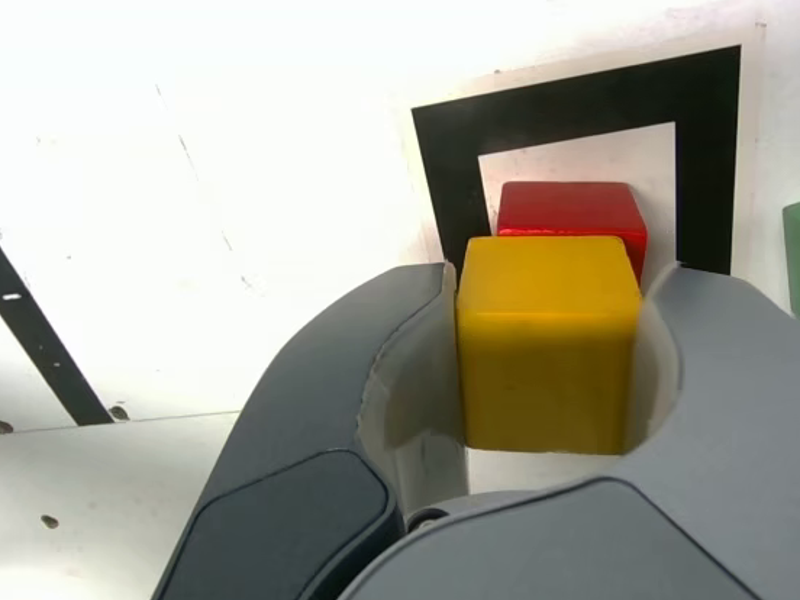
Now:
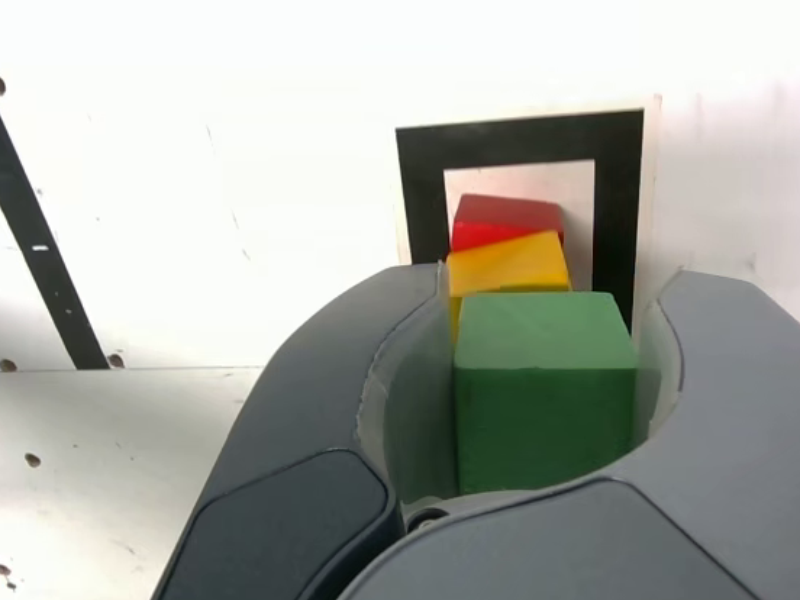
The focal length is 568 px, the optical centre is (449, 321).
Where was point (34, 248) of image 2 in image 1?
[4, 298]
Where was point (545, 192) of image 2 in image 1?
[611, 170]
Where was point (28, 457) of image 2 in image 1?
[44, 518]
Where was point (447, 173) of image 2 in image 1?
[482, 158]
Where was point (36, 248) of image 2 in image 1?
[8, 297]
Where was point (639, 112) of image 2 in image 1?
[734, 50]
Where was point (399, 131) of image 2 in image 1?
[416, 111]
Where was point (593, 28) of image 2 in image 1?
out of view
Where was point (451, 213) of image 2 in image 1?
[491, 208]
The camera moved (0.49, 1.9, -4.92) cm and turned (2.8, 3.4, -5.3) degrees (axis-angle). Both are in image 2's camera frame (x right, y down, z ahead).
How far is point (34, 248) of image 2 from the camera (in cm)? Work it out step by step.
In image 1: (4, 298)
Lens distortion: small
With the camera's turn undone = (4, 298) rotated by (-2.8, -3.4, 5.3) degrees = (-49, 281)
Parallax in x = -49 - 34 = -83 px
Pixels from centre = -49 - 449 = -498 px
Depth = (focal length * move right - pixels from centre * move ahead) / parallax = (568 * 0.49 - (-498) * (-4.92)) / (-83) = (278.32 - 2450.16) / (-83) = -2171.84 / (-83) = 26.2 cm
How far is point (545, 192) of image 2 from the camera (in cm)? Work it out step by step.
In image 1: (611, 170)
Lens distortion: small
With the camera's turn undone = (611, 170) rotated by (-2.8, -3.4, 5.3) degrees = (585, 215)
Parallax in x = 585 - 545 = 40 px
Pixels from centre = 585 - 449 = 136 px
Depth = (focal length * move right - pixels from centre * move ahead) / parallax = (568 * 0.49 - 136 * (-4.92)) / 40 = (278.32 - (-669.12)) / 40 = 947.44 / 40 = 23.7 cm
